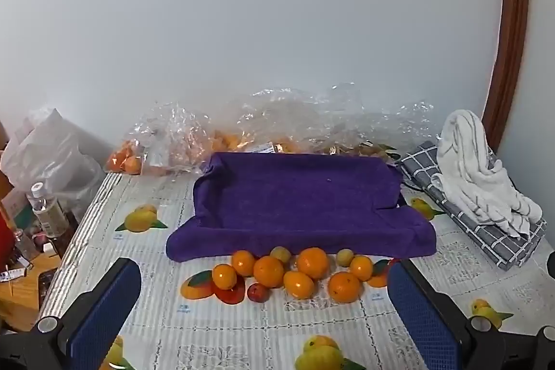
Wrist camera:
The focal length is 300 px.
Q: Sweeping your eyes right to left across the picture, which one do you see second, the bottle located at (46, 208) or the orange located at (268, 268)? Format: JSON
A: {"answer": "the bottle"}
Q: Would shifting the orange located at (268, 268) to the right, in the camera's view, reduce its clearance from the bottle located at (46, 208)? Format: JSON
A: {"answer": "no"}
